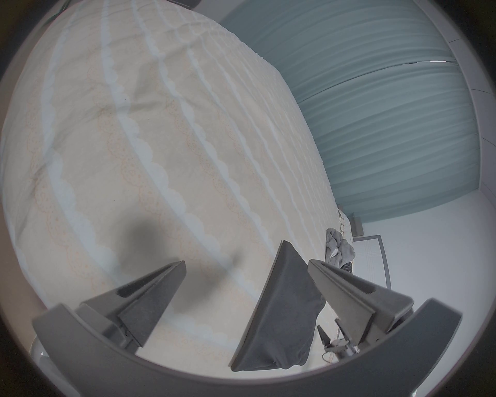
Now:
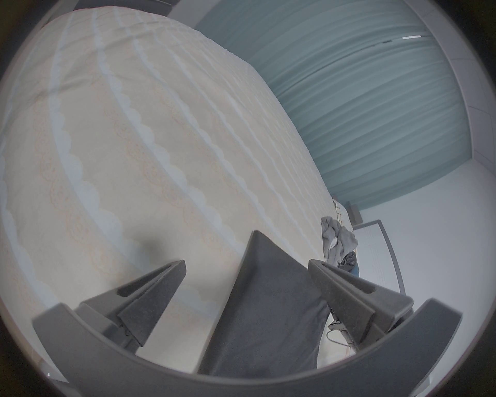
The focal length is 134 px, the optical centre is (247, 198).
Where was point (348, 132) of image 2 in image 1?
[362, 147]
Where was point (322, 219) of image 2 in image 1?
[327, 230]
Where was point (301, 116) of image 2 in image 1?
[319, 126]
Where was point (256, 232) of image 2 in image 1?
[284, 242]
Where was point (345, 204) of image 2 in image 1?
[349, 215]
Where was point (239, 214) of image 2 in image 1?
[276, 229]
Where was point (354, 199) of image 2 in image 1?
[359, 212]
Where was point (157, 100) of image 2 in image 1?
[224, 132]
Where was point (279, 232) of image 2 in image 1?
[297, 242]
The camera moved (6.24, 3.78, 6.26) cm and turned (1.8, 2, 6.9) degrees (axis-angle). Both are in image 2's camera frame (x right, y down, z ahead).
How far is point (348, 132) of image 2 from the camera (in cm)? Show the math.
In image 1: (362, 147)
Lens distortion: too large to triangulate
Depth ≈ 107.4 cm
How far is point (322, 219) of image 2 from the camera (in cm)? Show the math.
In image 1: (327, 230)
Lens distortion: too large to triangulate
Depth ≈ 53.6 cm
